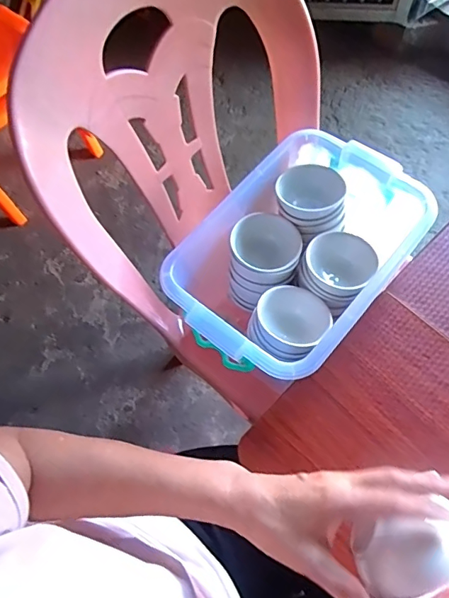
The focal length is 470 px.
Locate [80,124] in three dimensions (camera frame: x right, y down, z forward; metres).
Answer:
(-0.155, -0.187, 0.506)

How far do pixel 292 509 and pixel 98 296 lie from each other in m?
0.932

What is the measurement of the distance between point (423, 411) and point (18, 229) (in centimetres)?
108.2

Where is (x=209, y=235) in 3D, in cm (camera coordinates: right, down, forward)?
(-1.9, -8.5, 62.8)

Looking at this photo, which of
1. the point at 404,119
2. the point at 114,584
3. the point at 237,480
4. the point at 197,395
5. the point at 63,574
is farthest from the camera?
the point at 404,119

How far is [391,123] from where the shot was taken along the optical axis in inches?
53.36

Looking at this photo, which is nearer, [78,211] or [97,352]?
[78,211]

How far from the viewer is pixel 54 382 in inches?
43.09

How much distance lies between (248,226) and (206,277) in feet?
0.344

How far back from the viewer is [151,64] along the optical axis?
546mm

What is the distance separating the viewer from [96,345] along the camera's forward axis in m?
1.141

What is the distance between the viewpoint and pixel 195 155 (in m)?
0.685

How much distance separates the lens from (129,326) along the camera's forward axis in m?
1.158

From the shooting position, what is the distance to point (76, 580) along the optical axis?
29.4 centimetres

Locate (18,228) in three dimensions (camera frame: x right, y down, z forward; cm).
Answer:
(-54.0, -18.5, 123.4)

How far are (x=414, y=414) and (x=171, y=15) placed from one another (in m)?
0.533

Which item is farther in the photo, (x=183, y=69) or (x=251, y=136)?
(x=251, y=136)

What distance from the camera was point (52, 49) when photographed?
45.3 cm

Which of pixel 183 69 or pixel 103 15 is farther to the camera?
pixel 183 69

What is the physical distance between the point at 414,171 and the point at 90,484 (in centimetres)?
123.5

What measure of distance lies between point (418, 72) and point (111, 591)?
157.5cm

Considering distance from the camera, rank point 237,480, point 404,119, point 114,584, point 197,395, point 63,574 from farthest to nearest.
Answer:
point 404,119, point 197,395, point 237,480, point 114,584, point 63,574

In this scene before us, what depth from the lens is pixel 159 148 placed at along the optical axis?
62.9 cm
